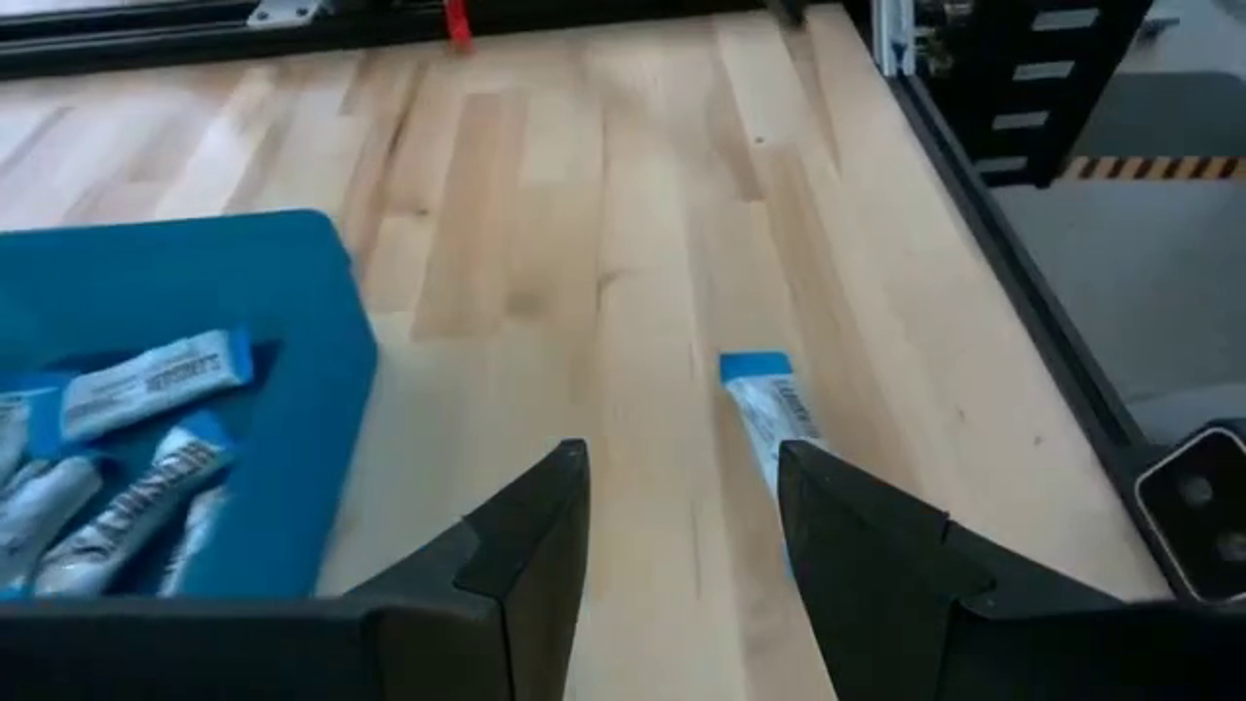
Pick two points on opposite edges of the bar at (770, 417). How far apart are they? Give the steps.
Physical size ≈ 2.3 cm
Endpoints: (747, 428), (802, 404)
Apparent size = √((802 − 747)² + (428 − 404)²) = 60 px
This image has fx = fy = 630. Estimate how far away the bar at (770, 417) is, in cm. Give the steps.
Depth = focal length × physical size / apparent size = 630 × 2.3 / 60 = 24.1 cm
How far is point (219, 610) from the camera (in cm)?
3.5
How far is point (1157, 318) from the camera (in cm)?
129.9
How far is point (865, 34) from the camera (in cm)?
43.6
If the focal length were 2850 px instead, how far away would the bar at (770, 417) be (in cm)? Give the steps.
Depth = focal length × physical size / apparent size = 2850 × 2.3 / 60 = 109.2 cm
